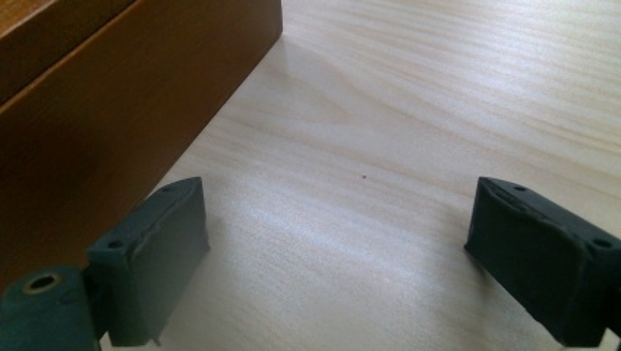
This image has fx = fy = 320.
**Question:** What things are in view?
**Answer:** Two gripper fingers, a brown wooden object, a pale wood-grain surface

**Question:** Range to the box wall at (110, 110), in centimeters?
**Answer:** 9.4

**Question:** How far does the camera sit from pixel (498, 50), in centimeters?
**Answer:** 16.1

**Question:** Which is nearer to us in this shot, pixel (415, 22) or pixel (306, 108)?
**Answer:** pixel (306, 108)

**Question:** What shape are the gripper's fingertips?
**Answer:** They are blocky, with flat sides and straight edges.

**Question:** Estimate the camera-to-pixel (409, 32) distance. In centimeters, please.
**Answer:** 17.0

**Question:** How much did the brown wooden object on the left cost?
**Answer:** The photo can't show what it cost, so I can't tell.

